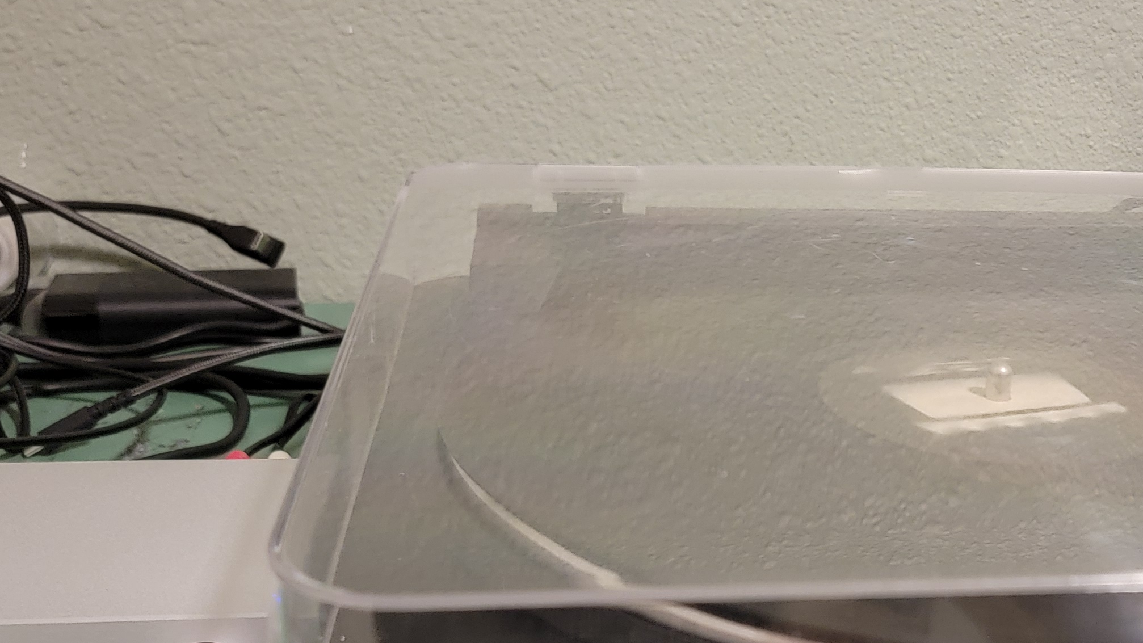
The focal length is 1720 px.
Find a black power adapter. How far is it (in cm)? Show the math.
Position in the image: (160, 303)
Opposite edges: (44, 312), (301, 294)
Apparent size = sqrt((301 - 44)^2 + (312 - 294)^2) = 258 px
True size ≈ 9.8 cm
Depth = focal length * true size / apparent size = 1720 * 9.8 / 258 = 65.3 cm
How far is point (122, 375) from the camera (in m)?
0.629
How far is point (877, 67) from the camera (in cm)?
71.1
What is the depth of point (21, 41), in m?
0.646
